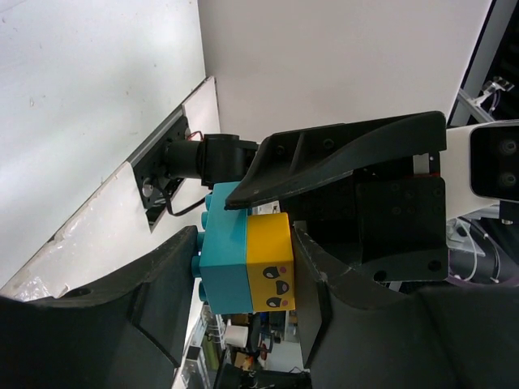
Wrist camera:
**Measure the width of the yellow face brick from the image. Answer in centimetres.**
about 1.8 cm

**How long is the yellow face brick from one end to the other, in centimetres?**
about 4.2 cm

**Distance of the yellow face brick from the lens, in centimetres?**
about 13.0 cm

